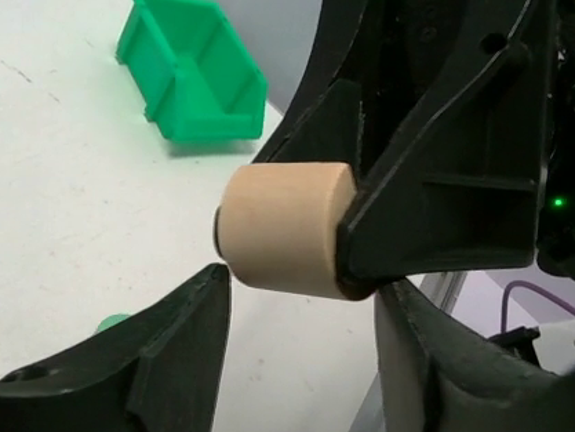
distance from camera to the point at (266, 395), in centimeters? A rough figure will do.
48
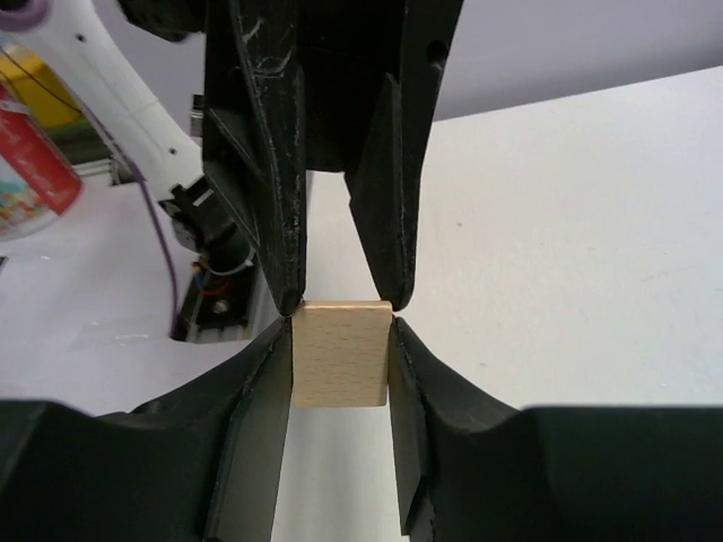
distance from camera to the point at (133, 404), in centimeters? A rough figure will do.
49
